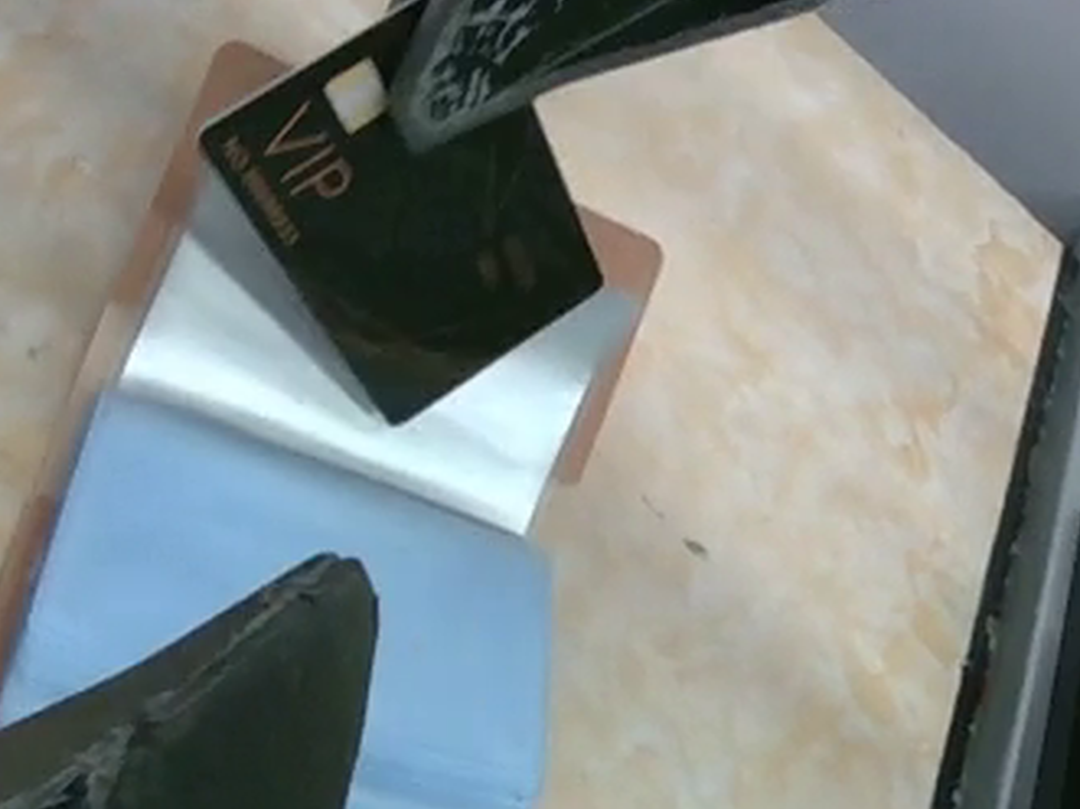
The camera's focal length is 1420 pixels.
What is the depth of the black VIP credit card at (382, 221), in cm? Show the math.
True size ≈ 5.2 cm
Edges: (293, 282), (533, 120)
Apparent size = sqrt((533 - 293)^2 + (282 - 120)^2) = 290 px
Depth = focal length * true size / apparent size = 1420 * 5.2 / 290 = 25.5 cm
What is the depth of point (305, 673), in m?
0.123
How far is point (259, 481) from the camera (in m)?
0.264
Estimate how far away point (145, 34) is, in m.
0.332
